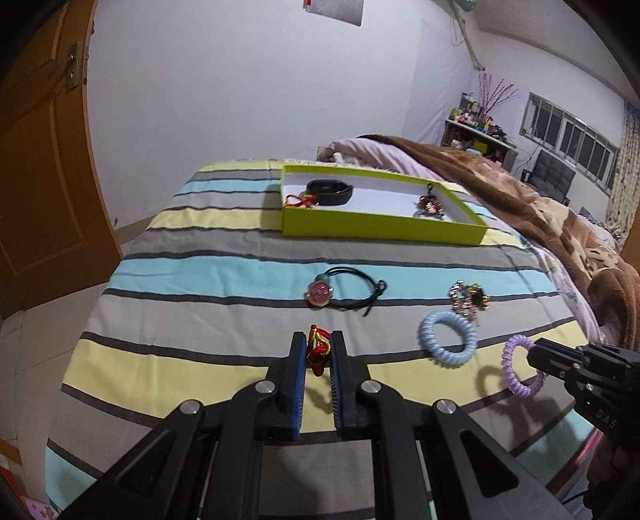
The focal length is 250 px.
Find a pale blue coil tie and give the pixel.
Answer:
(447, 344)

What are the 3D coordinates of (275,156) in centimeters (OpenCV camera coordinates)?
(-23.4, -67.3, 126.5)

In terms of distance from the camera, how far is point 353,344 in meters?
0.169

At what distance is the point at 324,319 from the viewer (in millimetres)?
183

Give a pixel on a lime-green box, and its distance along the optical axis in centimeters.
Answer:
(380, 227), 26.0 centimeters

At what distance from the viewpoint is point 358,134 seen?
1.462 metres

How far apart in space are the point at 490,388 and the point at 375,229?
196 mm

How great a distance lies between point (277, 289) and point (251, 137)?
121.5 cm

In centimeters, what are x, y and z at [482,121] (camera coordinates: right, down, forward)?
(172.8, -159.9, 175.1)

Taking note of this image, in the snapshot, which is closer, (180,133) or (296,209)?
(296,209)

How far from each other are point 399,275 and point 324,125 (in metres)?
1.398

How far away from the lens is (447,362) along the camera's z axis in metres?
0.157

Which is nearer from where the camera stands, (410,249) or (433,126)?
(410,249)

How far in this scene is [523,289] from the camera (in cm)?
24.0

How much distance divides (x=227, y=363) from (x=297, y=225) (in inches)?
6.04

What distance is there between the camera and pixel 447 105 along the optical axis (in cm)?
171.5

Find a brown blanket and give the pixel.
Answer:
(560, 224)

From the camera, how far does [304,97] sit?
43.48 inches

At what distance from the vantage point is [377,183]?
0.378m

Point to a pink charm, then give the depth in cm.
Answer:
(320, 294), 19.1 cm
